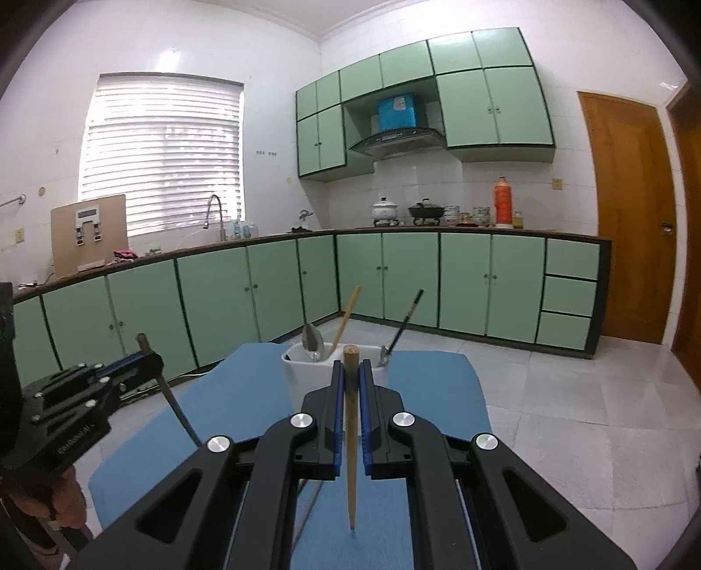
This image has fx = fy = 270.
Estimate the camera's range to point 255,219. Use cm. About 224.0 cm.
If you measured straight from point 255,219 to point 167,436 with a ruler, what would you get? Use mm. About 2192 mm.
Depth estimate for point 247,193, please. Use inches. About 83.7 in.
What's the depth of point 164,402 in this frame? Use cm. About 117.1 cm.
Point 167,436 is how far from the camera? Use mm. About 335 mm.
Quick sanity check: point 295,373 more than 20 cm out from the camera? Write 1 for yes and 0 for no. 1
